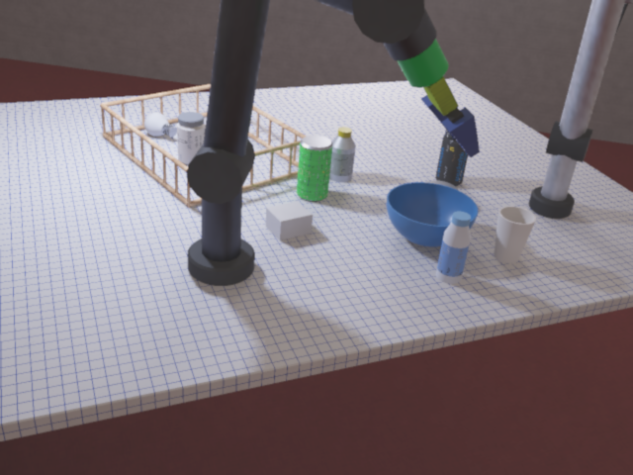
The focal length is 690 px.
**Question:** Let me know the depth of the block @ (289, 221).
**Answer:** Close to 126 cm.

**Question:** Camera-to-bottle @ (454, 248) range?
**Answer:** About 116 cm from the camera.

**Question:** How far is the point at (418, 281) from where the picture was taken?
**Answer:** Roughly 119 cm from the viewpoint.

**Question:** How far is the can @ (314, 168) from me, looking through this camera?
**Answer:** Depth: 136 cm.

